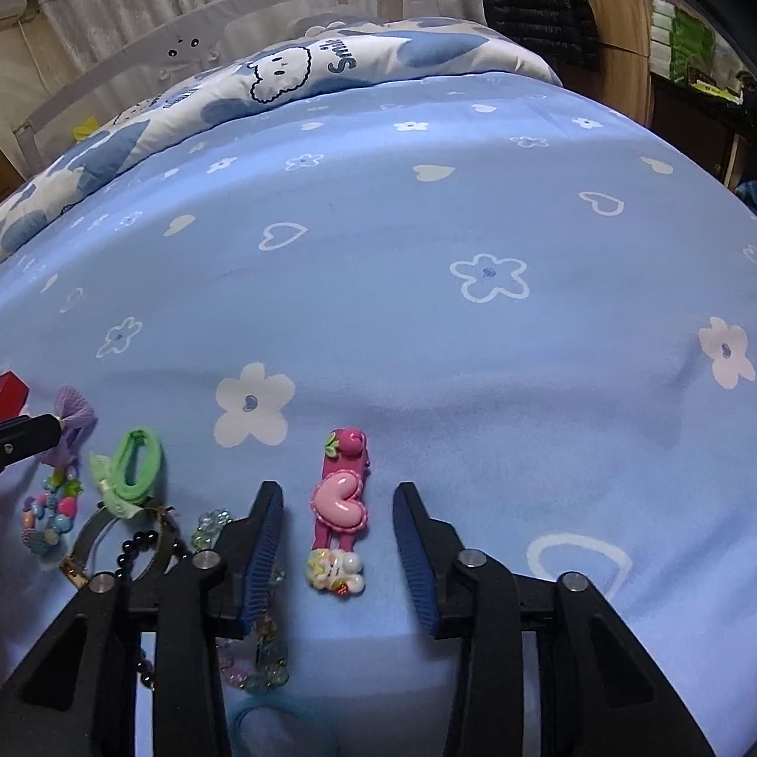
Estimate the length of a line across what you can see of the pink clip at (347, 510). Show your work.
Real size ≈ 1.9 cm
Endpoints: (312, 509), (367, 512)
Size in the image = √((367 − 312)² + (512 − 509)²) = 55 px
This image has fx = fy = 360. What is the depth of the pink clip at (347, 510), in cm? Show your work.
Distance from the camera = focal length × real size ÷ size in the image = 360 × 1.9 ÷ 55 = 12.4 cm
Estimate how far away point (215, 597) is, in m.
0.069
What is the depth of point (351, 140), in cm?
32.9
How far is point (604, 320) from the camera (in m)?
0.133
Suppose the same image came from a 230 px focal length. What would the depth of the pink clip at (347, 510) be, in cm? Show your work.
Distance from the camera = focal length × real size ÷ size in the image = 230 × 1.9 ÷ 55 = 7.9 cm
